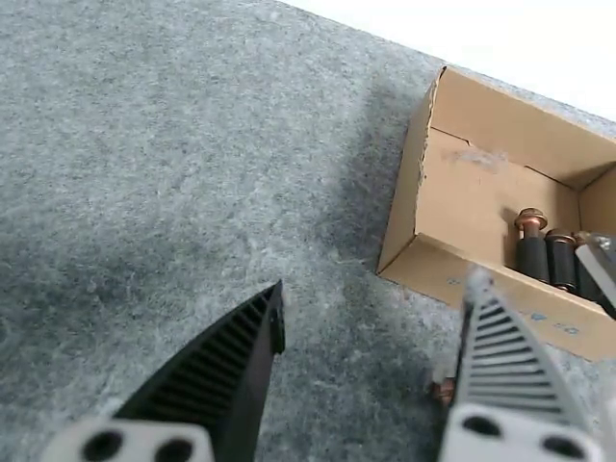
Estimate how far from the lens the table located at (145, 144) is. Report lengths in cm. 26.1 cm
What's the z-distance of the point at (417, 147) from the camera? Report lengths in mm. 280 mm
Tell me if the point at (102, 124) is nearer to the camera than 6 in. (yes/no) No
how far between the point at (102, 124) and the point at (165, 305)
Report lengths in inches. 4.8 in
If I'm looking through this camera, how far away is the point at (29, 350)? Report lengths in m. 0.188 m
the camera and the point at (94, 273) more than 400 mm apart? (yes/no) No
